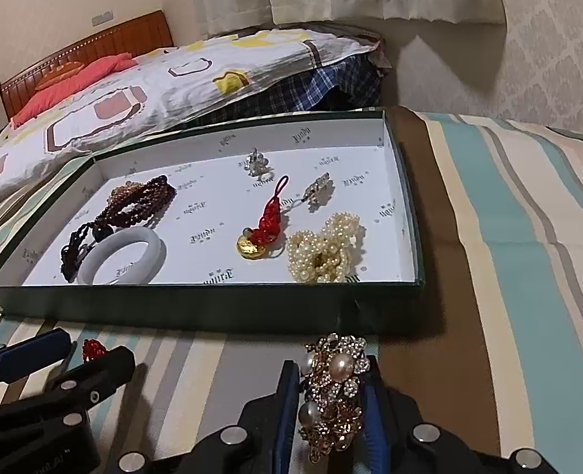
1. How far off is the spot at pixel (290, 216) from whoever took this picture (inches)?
approximately 9.1 inches
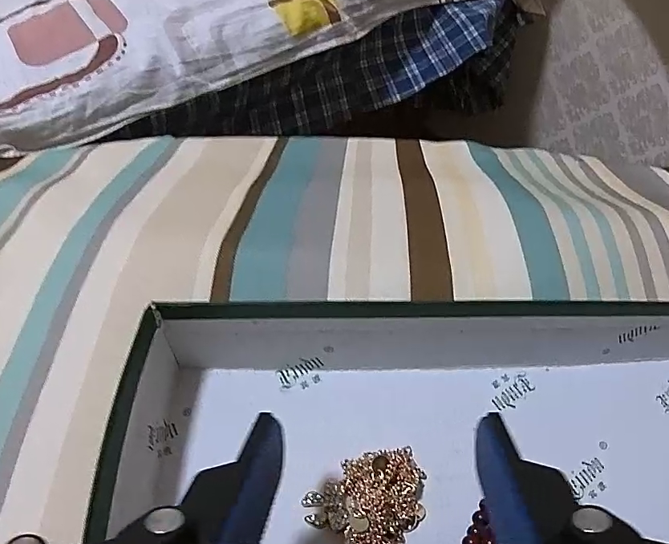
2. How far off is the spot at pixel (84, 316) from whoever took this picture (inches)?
approximately 7.8 inches
